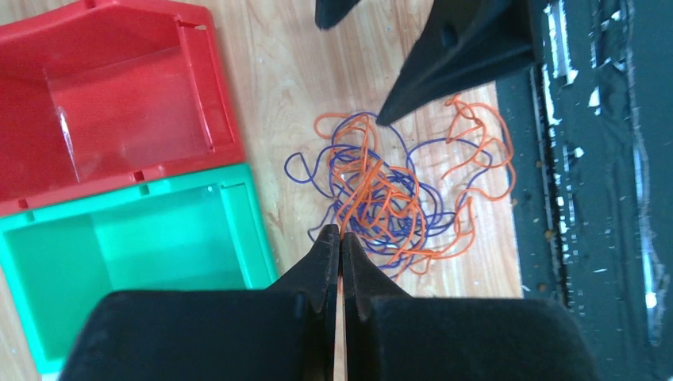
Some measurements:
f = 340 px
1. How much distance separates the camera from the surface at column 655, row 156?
about 0.275 meters
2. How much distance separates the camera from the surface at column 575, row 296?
about 0.299 meters
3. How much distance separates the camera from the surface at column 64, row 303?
about 0.272 meters
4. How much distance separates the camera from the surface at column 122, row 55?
about 0.283 meters
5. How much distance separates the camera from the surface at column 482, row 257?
about 0.299 meters
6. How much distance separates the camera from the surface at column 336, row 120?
about 0.291 meters
